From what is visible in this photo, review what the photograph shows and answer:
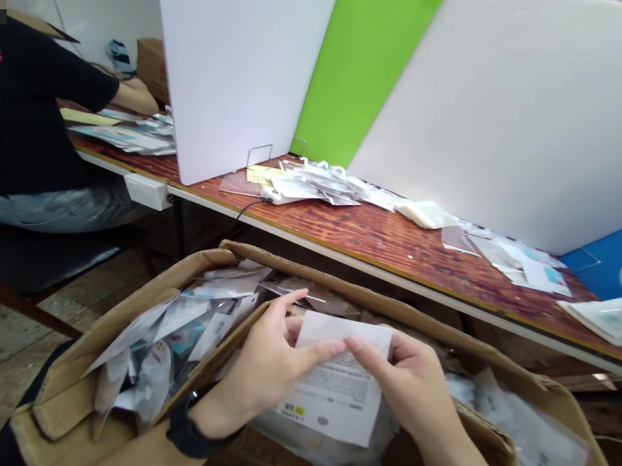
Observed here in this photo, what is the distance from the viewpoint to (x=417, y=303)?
138.1 cm

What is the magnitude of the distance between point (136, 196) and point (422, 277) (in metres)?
0.677

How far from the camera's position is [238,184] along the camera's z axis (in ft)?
1.810

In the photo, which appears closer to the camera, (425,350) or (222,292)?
(425,350)

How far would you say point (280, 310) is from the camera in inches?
8.42

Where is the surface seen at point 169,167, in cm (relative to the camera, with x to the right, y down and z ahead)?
(-35.0, -21.3, 49.0)

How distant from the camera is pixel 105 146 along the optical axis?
0.476 meters

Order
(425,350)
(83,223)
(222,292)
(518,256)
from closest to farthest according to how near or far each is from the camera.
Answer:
(425,350) → (222,292) → (83,223) → (518,256)

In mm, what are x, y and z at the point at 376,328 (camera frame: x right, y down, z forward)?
(62, 123, 209)

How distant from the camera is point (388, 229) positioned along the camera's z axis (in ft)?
1.927

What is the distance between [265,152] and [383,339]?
729mm

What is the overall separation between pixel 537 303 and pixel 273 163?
884 mm

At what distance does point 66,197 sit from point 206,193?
35.8 cm

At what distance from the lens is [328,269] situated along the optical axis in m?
1.337

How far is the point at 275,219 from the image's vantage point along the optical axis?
1.489ft

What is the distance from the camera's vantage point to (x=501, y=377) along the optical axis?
39.0 centimetres

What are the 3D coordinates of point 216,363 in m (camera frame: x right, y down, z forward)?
(-0.103, 0.187, 0.218)

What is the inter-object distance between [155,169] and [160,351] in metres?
0.489

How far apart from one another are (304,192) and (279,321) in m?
0.411

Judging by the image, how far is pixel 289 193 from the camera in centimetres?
50.3

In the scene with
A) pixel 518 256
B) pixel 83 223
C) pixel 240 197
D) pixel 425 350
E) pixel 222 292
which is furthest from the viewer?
pixel 518 256

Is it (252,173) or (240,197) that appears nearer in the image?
(240,197)

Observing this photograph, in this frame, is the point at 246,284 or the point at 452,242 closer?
the point at 246,284
